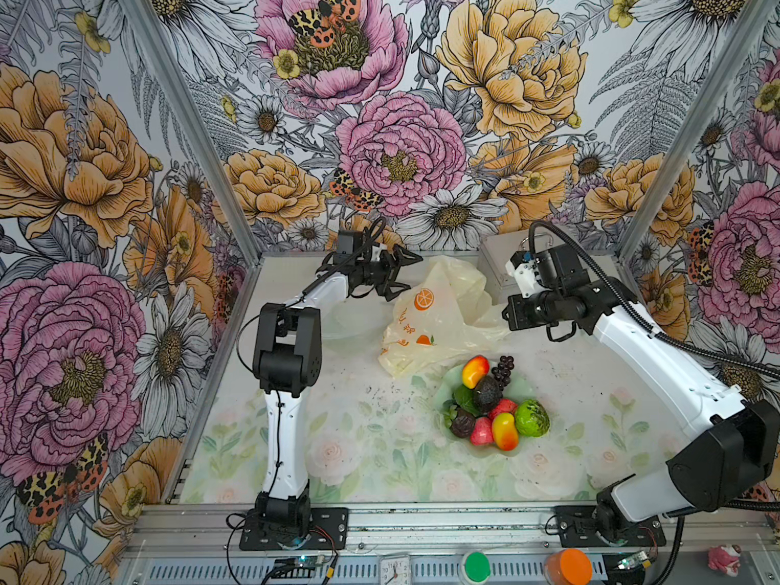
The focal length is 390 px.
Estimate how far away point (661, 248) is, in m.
1.110
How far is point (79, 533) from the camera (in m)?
0.637
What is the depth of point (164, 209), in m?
0.861
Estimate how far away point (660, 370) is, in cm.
48.3
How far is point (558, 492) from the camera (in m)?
0.805
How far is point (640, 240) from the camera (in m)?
1.208
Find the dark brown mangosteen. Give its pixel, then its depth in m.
(463, 425), 0.808 m
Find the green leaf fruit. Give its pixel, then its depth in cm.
(464, 397), 86.4 cm
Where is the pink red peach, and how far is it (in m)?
(482, 434), 0.815 m
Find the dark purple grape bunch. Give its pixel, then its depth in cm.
(502, 372), 90.5 cm
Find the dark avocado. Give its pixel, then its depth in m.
(489, 391), 0.830 m
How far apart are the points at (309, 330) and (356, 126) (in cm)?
59.9
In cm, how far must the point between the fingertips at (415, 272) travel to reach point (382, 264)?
10.4
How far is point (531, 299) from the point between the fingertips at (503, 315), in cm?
12.4
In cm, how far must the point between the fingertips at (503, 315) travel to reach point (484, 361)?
13.9
